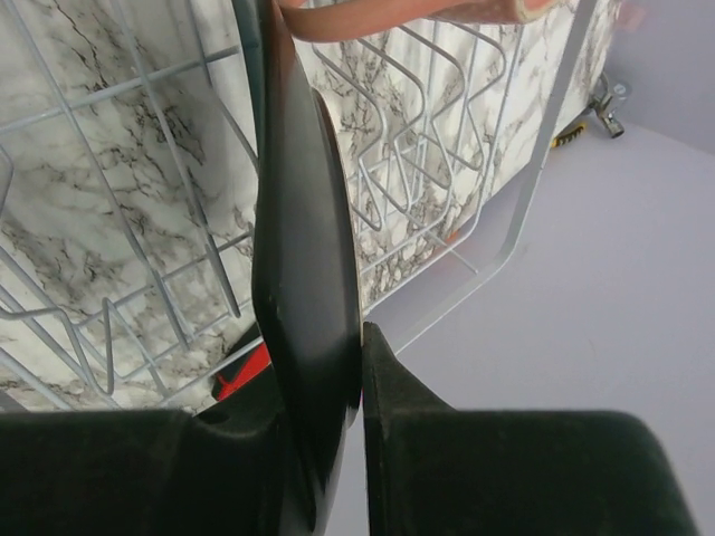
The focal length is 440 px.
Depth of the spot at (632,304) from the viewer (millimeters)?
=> 485 mm
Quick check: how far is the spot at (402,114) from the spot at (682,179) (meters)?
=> 0.425 m
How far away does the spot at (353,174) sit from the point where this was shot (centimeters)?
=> 35.2 cm
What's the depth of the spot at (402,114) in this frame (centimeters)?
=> 35.1 cm
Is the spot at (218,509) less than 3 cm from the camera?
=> No
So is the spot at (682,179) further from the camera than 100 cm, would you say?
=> No
